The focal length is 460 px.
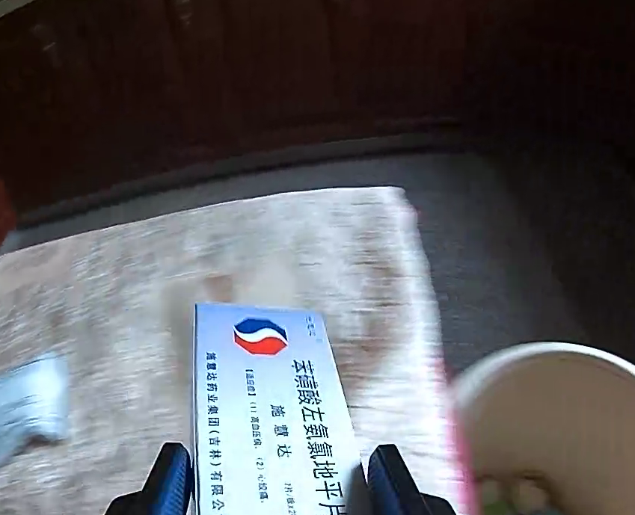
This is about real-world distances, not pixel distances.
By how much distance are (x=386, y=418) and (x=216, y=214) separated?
0.24 meters

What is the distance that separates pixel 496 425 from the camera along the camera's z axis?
40.6 centimetres

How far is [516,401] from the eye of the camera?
0.38m

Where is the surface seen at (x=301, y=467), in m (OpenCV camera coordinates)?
(-0.003, 0.050, 0.101)

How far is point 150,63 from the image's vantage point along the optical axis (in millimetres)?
1081

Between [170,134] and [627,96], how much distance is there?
52.02 inches

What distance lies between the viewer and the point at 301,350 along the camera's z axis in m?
0.13

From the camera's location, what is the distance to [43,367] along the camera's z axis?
270 millimetres

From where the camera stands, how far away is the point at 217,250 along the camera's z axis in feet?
1.17

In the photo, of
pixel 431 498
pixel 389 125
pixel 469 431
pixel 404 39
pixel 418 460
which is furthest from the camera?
pixel 389 125

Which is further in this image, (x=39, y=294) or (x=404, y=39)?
(x=404, y=39)

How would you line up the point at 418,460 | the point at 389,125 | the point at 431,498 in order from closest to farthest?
the point at 431,498 < the point at 418,460 < the point at 389,125

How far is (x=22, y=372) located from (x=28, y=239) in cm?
122.5

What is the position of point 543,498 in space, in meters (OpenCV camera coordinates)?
(0.263, 0.254, 0.419)

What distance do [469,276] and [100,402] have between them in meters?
0.91

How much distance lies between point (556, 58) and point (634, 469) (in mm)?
1252

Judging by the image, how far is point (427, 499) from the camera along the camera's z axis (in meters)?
0.09

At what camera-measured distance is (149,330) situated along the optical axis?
0.30m

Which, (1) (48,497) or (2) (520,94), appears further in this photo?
(2) (520,94)

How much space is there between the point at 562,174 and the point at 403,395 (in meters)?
1.31

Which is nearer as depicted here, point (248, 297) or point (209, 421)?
point (209, 421)

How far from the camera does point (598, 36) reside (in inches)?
42.89

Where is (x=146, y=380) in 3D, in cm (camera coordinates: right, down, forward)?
(-10.9, 7.7, 27.2)
